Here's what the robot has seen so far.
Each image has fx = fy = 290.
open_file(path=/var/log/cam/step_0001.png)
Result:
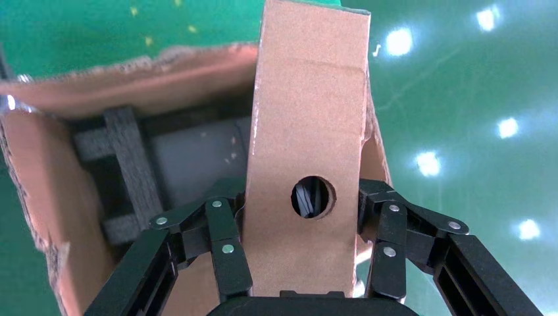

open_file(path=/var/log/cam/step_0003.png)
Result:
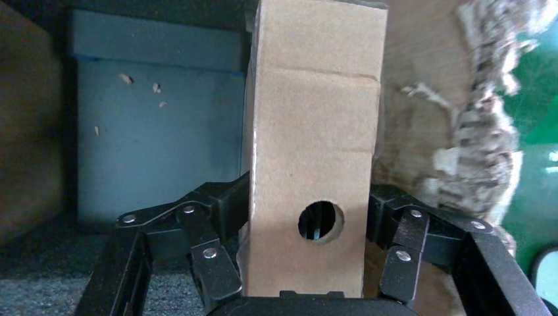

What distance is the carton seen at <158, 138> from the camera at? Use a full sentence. From the viewpoint of this photo, the carton seen at <158, 138> is 0.312 m away.
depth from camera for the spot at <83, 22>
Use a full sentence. The spot at <83, 22> appears at a camera distance of 0.271 m.
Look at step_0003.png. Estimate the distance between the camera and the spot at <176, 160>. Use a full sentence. The spot at <176, 160> sits 0.320 m from the camera.
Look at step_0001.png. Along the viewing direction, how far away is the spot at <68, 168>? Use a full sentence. The depth of the spot at <68, 168> is 0.390 m.
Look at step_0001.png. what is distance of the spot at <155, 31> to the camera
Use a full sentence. In camera coordinates, the spot at <155, 31> has a depth of 0.508 m.
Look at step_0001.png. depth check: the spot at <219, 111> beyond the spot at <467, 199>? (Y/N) N
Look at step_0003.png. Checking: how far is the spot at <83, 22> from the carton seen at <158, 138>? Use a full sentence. The actual distance between the spot at <83, 22> and the carton seen at <158, 138> is close to 0.128 m.
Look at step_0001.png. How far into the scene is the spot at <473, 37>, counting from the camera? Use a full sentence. The range from the camera to the spot at <473, 37> is 0.752 m.
